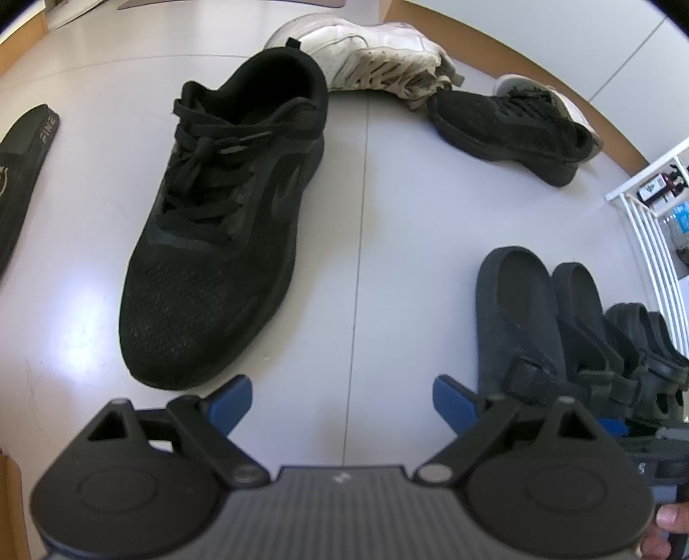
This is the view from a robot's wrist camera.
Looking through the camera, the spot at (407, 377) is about 25.8 cm away.
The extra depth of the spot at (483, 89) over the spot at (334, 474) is 41.0 cm.
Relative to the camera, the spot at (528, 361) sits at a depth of 21.5 cm.
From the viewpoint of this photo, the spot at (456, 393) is 12.1 cm away.
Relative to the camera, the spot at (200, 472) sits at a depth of 5.6 cm.
